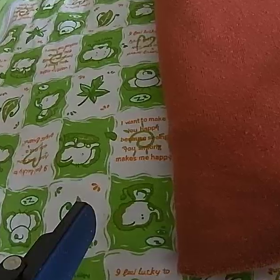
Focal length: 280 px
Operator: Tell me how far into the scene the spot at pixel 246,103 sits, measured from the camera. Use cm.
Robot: The camera is 14.1 centimeters from the spot at pixel 246,103.
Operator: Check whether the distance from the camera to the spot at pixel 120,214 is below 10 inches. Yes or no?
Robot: Yes
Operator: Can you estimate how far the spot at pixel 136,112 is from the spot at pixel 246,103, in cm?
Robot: I get 8.0 centimeters.
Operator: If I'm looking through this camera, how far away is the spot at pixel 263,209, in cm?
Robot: Depth: 12.0 centimeters.
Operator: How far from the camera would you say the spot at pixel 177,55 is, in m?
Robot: About 0.168 meters.
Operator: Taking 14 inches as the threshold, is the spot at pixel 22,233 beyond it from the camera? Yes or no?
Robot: No
